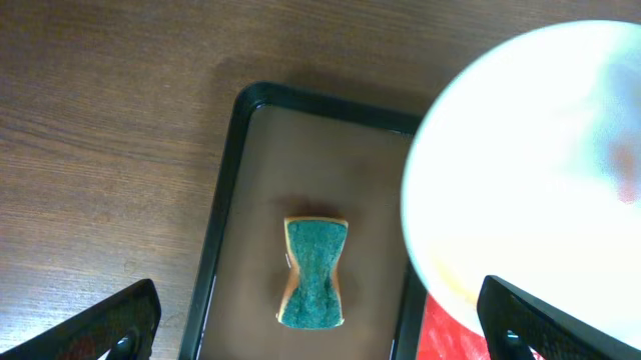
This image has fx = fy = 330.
Question: The narrow black tray at column 263, row 94: move left or right to align with the gripper?
Answer: right

Question: The sponge won't move. To reach it, does the narrow black tray at column 263, row 94 go up or down in the image?
Answer: down

